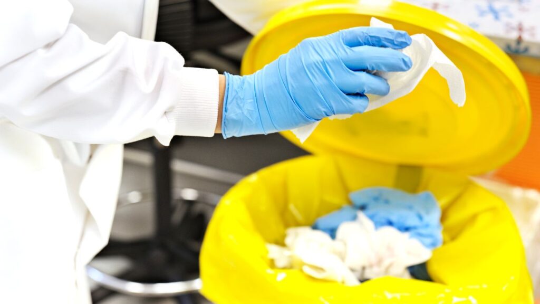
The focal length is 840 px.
Measured across, the blue nitrile glove @ (314,81) comes to 3.2 inches.
A straight line from the white knit cuff @ (196,103) to the blue nitrile glove @ (314,81) would be 4.9 inches long.
The longest visible dimension of the white knit cuff @ (196,103) is 2.8 inches.
